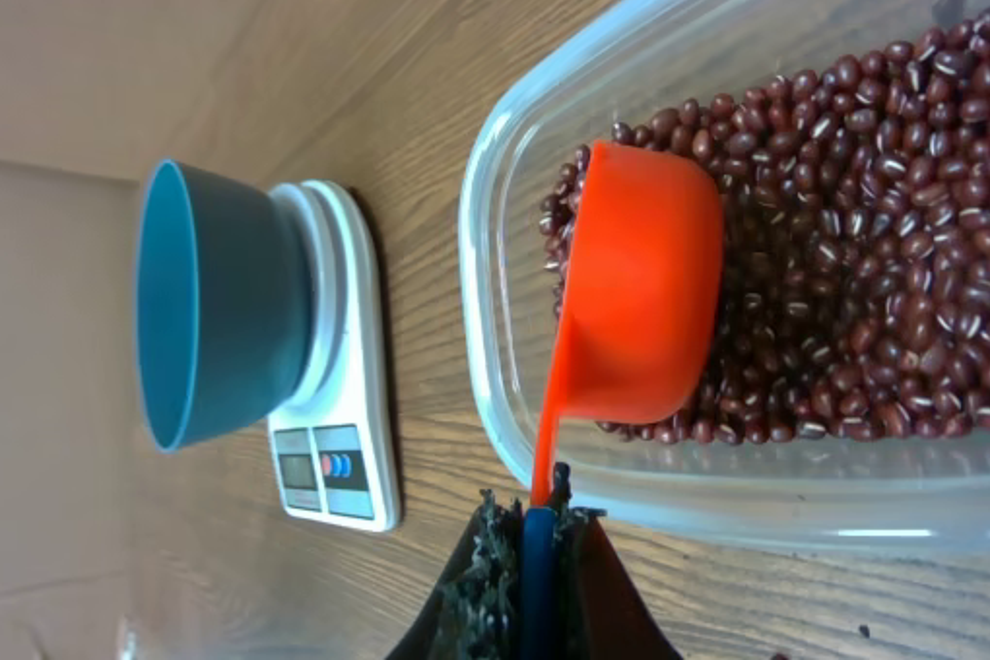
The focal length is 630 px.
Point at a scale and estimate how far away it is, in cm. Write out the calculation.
Pixel: (332, 449)
Edges: (306, 181), (339, 525)
Size in the image = √((339 − 306)² + (525 − 181)²) = 346 px
True size ≈ 21.1 cm
Depth = focal length × true size ÷ size in the image = 630 × 21.1 ÷ 346 = 38.4 cm
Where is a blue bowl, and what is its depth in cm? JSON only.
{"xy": [224, 290], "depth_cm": 30.8}
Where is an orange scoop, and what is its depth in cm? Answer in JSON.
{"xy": [647, 235], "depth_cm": 12.5}
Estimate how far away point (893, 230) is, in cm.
15.1
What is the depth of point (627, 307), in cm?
12.3
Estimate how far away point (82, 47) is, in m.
0.612
